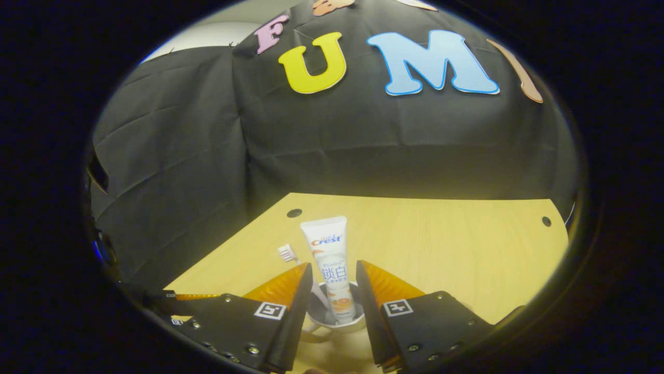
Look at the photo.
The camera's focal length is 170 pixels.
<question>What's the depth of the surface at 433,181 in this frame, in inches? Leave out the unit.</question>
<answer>18.0</answer>
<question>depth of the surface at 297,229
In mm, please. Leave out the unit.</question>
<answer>463</answer>
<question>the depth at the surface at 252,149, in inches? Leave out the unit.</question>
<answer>34.0</answer>
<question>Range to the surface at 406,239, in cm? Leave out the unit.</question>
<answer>33.8</answer>
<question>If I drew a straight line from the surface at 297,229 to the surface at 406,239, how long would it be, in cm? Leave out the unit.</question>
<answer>29.9</answer>
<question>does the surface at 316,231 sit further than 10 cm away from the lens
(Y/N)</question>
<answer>Y</answer>
